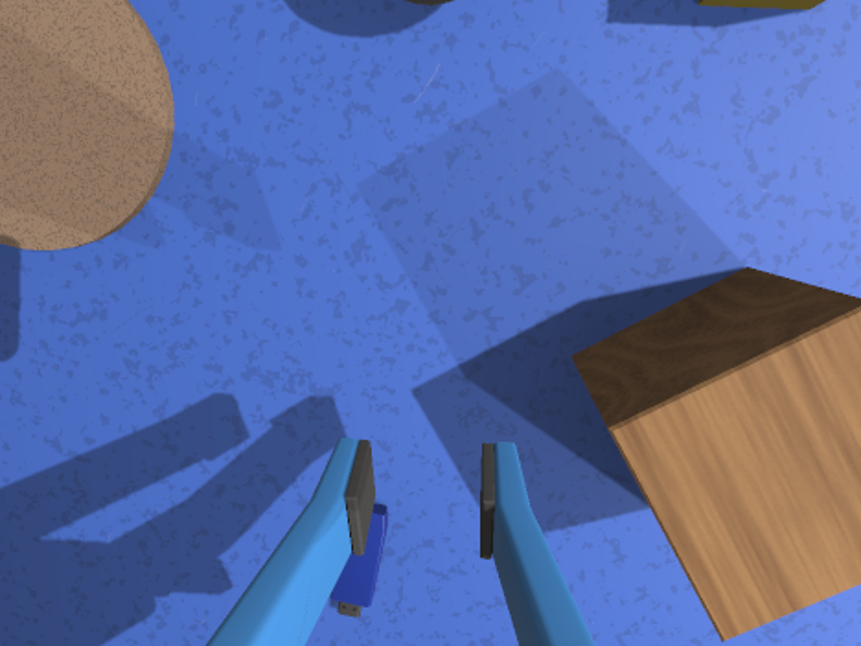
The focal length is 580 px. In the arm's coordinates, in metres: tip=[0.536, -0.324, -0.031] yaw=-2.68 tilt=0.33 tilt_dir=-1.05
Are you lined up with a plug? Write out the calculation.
Plug: pixel (363, 569)
Spot straight below the gripper: (446, 380)
Gap right in the picture: about -0.028 m
Gap up in the picture: about -0.065 m
Picture right, in the arm's axes = (cos(yaw), sin(yaw)) = (cos(-2.68), sin(-2.68)) = (-0.895, -0.445)
Picture up, in the arm's axes = (-sin(yaw), cos(yaw)) = (0.445, -0.895)
Move = gap right * picture right + gap up * picture up = -0.028 * (-0.895, -0.445) + (-0.065) * (0.445, -0.895) = (-0.004, 0.071) m
Goal = tip + move = (0.536, -0.324) + (-0.004, 0.071) = (0.532, -0.253) m
Distance to move = sqrt((-0.004)^2 + 0.071^2) = 0.071 m
Lined up (within 0.02 m)? 0.071 >= 0.02, so no
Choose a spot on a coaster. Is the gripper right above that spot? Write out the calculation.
Coaster: pixel (26, 96)
Spot straight below the gripper: (446, 380)
Gap right in the picture: about -0.129 m
Gap up in the picture: about 0.089 m
Picture right, in the arm's axes = (cos(yaw), sin(yaw)) = (cos(-2.68), sin(-2.68)) = (-0.895, -0.445)
Picture up, in the arm's axes = (-sin(yaw), cos(yaw)) = (0.445, -0.895)
Move = gap right * picture right + gap up * picture up = -0.129 * (-0.895, -0.445) + 0.089 * (0.445, -0.895) = (0.155, -0.022) m
Goal = tip + move = (0.536, -0.324) + (0.155, -0.022) = (0.691, -0.346) m
Distance to move = sqrt(0.155^2 + (-0.022)^2) = 0.157 m
Lined up (within 0.02 m)? 0.157 >= 0.02, so no
